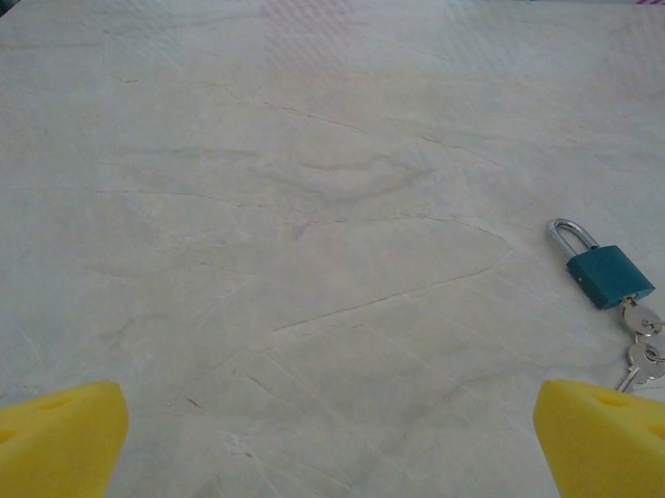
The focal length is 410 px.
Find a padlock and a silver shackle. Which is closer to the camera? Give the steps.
Padlock: pixel (608, 277), depth ≈ 17.3 cm
Silver shackle: pixel (557, 225), depth ≈ 20.4 cm
Depths: 17.3 < 20.4
Closer: padlock
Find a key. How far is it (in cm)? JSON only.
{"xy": [642, 368], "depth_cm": 15.9}
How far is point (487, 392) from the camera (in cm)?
15.3
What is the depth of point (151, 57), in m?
0.296
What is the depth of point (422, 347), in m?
0.163
